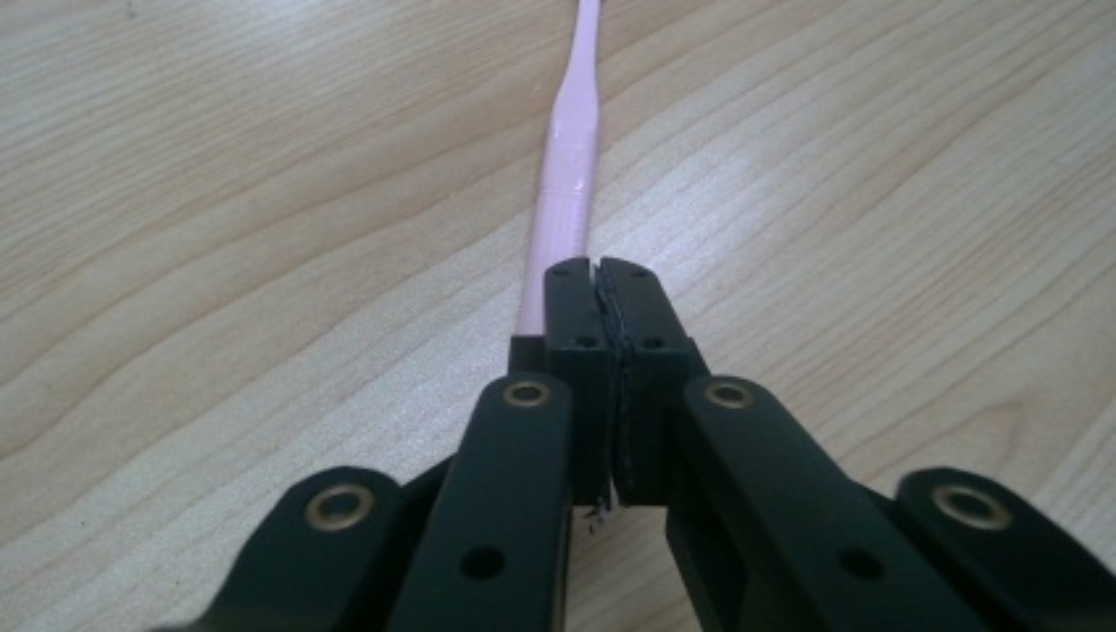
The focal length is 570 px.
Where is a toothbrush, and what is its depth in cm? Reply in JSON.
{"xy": [559, 230], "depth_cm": 13.2}
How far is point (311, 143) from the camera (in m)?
0.14
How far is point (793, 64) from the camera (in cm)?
16.0
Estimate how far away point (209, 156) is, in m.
0.14
